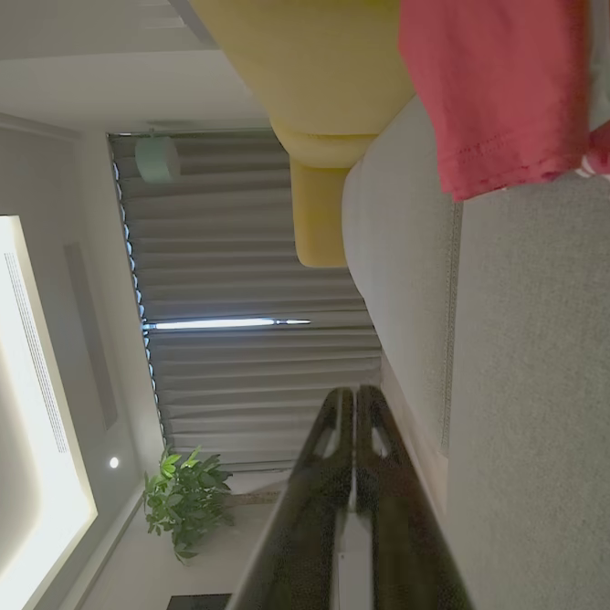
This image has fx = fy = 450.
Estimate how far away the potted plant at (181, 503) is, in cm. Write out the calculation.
Physical size: about 75.4 cm
Edge pixels: (149, 531), (221, 470)
Size in the image = sqrt((221 - 149)^2 + (531 - 470)^2) = 94 px
Distance from the camera = focal length * physical size / size in the image = 450 * 75.4 / 94 = 361.0 cm
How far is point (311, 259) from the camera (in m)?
2.827
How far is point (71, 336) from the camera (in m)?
3.272
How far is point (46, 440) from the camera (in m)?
3.108
